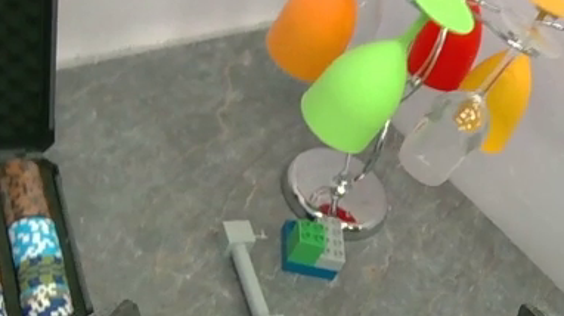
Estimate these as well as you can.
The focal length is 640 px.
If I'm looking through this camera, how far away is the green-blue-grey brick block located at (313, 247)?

Maybe 710 millimetres.

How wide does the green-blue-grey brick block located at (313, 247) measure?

71 millimetres wide.

